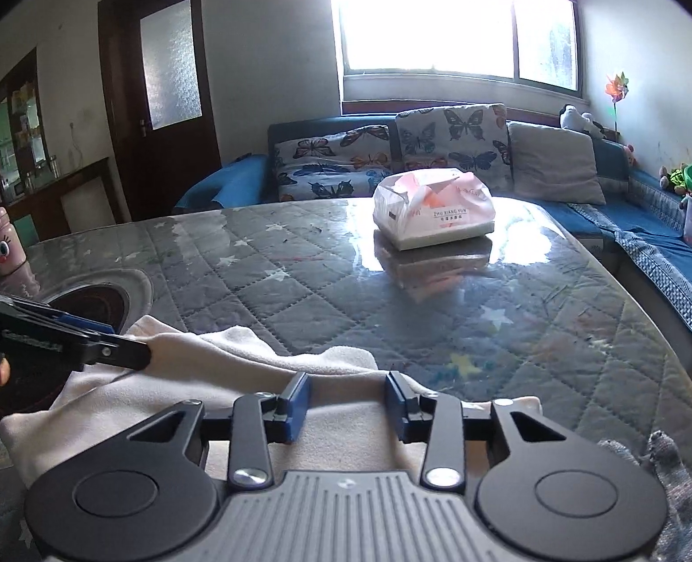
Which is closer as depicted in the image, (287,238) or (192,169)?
(287,238)

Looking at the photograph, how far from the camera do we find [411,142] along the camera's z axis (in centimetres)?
155.9

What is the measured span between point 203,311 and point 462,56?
2746mm

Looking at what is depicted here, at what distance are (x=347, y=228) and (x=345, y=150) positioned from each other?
1.35 meters

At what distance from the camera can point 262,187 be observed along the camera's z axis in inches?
61.65

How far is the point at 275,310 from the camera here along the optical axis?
25.5cm

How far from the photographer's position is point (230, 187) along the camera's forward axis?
1.23 metres

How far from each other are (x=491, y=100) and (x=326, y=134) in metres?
1.43

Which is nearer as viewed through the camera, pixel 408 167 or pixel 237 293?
pixel 237 293

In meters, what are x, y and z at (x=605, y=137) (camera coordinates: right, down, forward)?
(1.735, -1.005, 1.535)

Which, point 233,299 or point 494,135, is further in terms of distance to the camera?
point 494,135

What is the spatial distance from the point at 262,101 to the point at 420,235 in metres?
1.80

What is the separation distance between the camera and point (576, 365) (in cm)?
17.4

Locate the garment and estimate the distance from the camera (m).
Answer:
(213,384), 0.156 m

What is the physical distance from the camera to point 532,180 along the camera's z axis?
4.903ft

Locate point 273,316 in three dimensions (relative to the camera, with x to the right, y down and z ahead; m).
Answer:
(-0.056, 0.027, 0.249)

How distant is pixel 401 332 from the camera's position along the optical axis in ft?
0.73

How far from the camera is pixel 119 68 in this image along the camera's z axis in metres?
1.59

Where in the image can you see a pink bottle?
[7,242]
